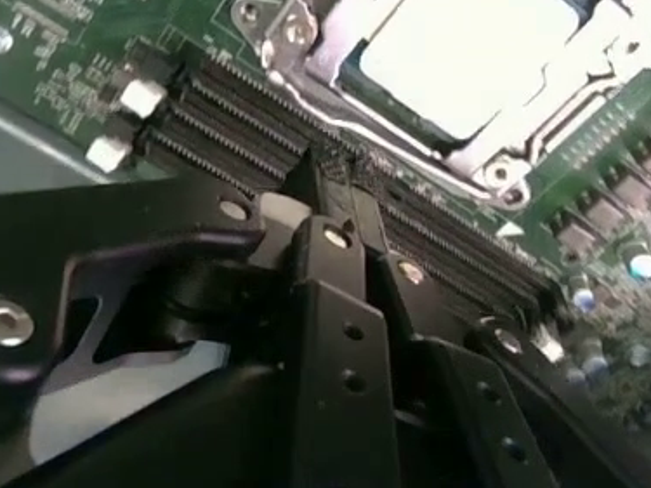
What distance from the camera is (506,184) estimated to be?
7.92 inches

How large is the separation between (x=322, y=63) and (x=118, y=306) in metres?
0.101

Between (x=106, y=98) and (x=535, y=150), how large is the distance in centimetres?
12.0

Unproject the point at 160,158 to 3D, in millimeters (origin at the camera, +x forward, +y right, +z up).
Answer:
(198, -48, 25)

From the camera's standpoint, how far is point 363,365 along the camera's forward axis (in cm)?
8.7

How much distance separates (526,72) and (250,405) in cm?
12.9

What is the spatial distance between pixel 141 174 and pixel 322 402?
141 millimetres

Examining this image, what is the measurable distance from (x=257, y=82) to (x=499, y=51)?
63 millimetres

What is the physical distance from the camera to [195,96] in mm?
185

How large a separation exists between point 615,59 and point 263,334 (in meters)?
0.126

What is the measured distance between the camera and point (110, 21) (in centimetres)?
17.6

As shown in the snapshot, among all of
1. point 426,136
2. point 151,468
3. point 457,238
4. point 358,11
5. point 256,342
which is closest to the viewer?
point 151,468

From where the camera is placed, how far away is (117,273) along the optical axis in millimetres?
91

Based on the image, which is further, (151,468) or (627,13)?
(627,13)

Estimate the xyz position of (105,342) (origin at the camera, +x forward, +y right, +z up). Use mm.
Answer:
(101, -33, -15)

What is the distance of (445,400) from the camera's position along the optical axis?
0.304ft

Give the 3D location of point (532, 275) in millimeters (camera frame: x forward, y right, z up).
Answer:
(223, 65, -10)

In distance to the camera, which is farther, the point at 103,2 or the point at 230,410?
the point at 103,2

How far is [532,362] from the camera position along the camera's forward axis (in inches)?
4.62

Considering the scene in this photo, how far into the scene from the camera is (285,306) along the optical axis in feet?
0.331

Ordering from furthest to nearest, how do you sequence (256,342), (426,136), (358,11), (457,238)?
1. (457,238)
2. (426,136)
3. (358,11)
4. (256,342)

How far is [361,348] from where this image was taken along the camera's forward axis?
9.0cm

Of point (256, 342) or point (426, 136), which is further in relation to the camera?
point (426, 136)
